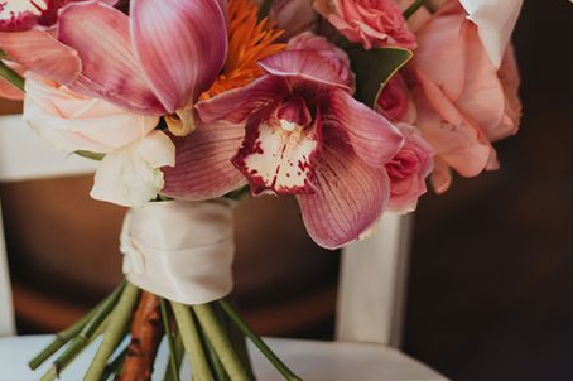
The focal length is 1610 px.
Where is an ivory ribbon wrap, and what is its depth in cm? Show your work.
Location: (179, 249)
Opposite edges: (120, 239), (231, 257)
Size in pixels = sqrt((231 - 120)^2 + (257 - 239)^2) = 112 px
Physical size: about 5.8 cm
Depth = focal length * physical size / size in pixels = 1610 * 5.8 / 112 = 83.4 cm
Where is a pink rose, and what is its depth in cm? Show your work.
Location: (460, 93)
Opposite edges: (447, 0), (475, 174)
Size in pixels = sqrt((475 - 447)^2 + (174 - 0)^2) = 176 px
Physical size: about 8.4 cm
Depth = focal length * physical size / size in pixels = 1610 * 8.4 / 176 = 76.8 cm
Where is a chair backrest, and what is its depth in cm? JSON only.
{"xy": [23, 157], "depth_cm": 94.8}
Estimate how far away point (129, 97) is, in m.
0.696
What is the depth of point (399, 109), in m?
0.765
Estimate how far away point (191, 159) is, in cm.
75.4
